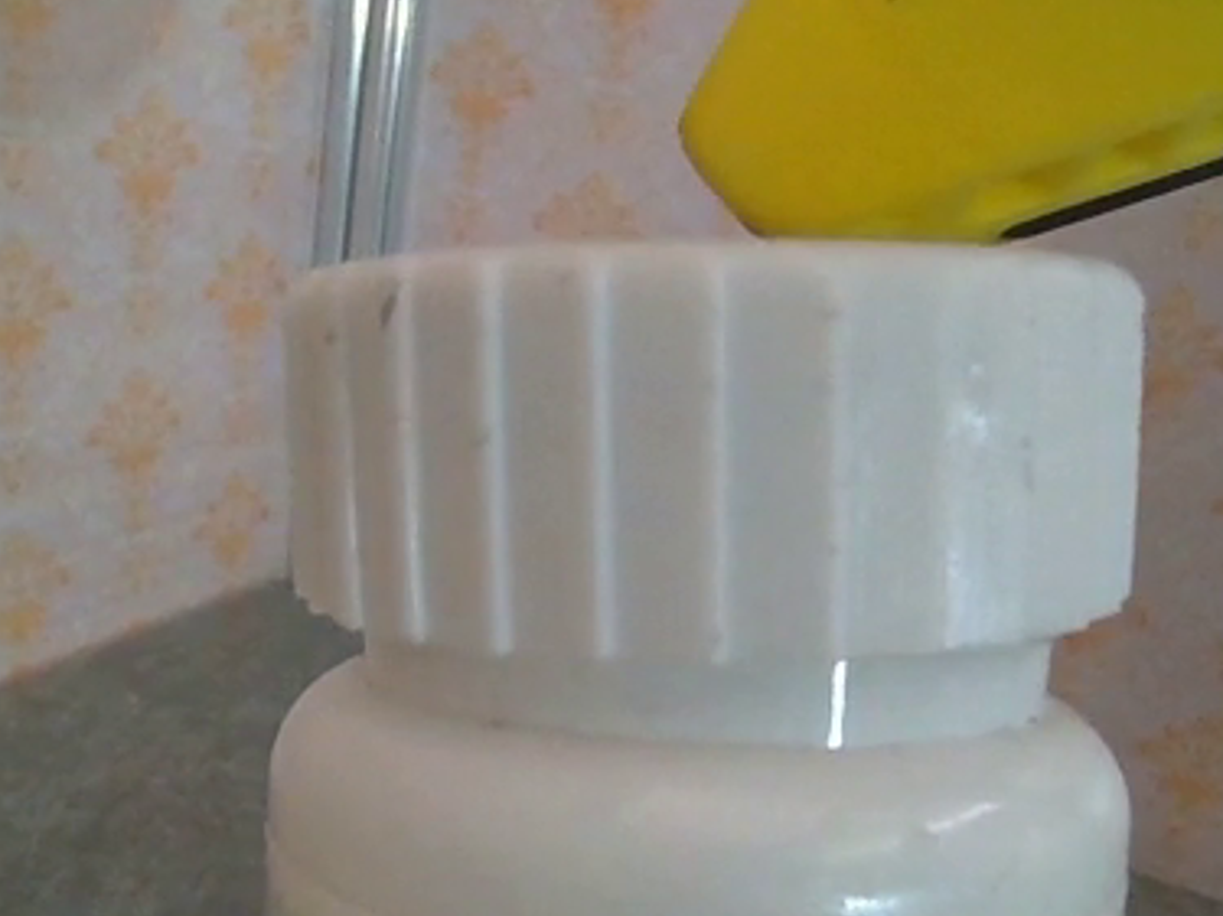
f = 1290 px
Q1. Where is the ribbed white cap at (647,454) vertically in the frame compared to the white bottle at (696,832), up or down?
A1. up

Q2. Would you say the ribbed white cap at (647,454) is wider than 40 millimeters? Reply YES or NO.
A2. NO

